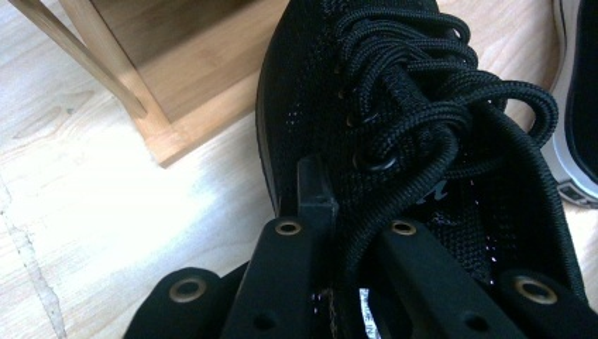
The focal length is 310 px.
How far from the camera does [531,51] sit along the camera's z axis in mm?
232

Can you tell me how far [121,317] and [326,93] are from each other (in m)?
0.176

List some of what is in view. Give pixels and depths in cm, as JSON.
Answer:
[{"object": "black shoe", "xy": [394, 106], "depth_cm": 9.2}]

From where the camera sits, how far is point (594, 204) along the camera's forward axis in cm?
18.1

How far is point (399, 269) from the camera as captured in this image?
62 millimetres

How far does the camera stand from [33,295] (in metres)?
0.184

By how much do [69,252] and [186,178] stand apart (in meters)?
0.084

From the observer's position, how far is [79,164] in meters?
0.209

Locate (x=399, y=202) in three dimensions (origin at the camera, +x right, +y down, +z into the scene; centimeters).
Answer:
(2.6, 0.9, 7.9)

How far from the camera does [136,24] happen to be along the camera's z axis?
239 millimetres

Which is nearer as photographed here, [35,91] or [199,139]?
[199,139]

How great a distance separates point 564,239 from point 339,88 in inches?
3.02

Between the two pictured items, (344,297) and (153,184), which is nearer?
(344,297)

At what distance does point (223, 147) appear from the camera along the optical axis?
8.30 inches

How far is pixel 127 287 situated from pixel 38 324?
0.053m

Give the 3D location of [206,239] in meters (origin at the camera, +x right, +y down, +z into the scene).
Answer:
(-0.058, 0.044, 0.192)

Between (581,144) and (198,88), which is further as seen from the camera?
(198,88)

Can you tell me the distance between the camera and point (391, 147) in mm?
87
